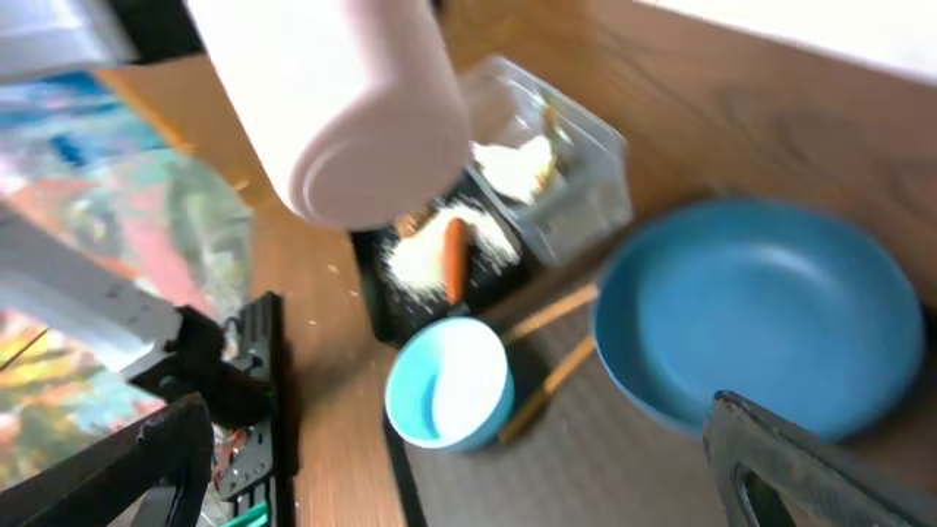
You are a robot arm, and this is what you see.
### How much more must the gripper move forward for its fingers to be level with the cup located at (352, 101)?
(A) 548 millimeters (B) 116 millimeters (C) 53 millimeters (D) 252 millimeters
C

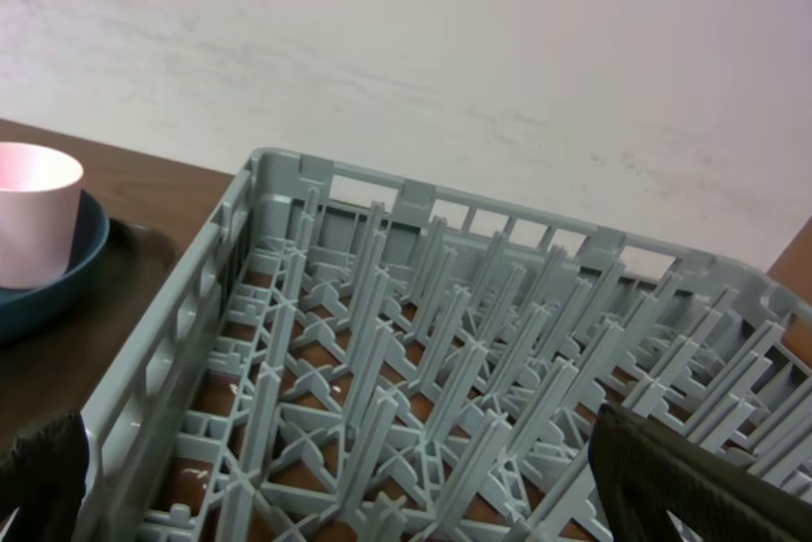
### How much more must the gripper move forward for its fingers to be level with the large grey plastic dishwasher rack located at (438, 362)?
(A) 346 millimeters (B) 211 millimeters (C) 565 millimeters
B

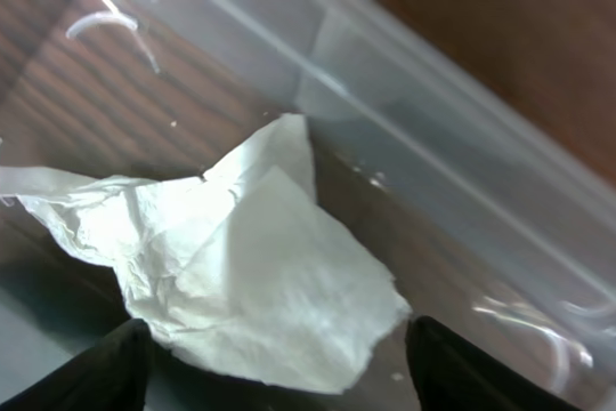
### How much more must the gripper move forward for its fingers to be level with the crumpled white napkin located at (243, 280)?
(A) 98 millimeters (B) 23 millimeters (C) 48 millimeters
C

